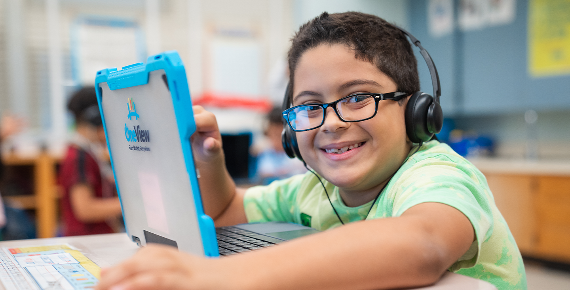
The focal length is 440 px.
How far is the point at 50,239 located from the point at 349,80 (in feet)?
1.87

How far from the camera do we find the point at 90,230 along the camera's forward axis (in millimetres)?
1928

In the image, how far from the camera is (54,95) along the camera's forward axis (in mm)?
3572

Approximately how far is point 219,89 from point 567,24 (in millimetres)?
2744

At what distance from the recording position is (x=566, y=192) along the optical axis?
2.51 m

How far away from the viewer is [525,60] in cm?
289

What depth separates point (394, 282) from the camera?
0.41 m

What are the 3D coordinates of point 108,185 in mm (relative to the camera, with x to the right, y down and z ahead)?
(-802, 184, 1981)

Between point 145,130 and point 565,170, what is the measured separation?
2.65 meters

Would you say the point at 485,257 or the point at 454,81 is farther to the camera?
the point at 454,81

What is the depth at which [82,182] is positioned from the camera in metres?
1.88

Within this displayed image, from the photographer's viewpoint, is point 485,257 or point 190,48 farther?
point 190,48

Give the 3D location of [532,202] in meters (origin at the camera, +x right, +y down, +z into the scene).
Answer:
(1.51, 0.35, 2.66)

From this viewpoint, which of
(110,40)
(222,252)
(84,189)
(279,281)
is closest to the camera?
(279,281)

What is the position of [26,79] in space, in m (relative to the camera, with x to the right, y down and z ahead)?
(-2.06, -0.52, 3.49)

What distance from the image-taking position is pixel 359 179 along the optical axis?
68cm

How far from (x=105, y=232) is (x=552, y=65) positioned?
278cm

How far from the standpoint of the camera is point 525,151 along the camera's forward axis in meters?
3.20

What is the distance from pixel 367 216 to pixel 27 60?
3.64 metres

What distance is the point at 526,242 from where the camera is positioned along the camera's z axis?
2.70 m

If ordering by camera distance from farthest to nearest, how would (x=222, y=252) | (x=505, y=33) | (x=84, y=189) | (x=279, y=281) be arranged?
(x=505, y=33) > (x=84, y=189) > (x=222, y=252) > (x=279, y=281)

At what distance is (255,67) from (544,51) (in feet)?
7.94

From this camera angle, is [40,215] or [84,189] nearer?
[84,189]
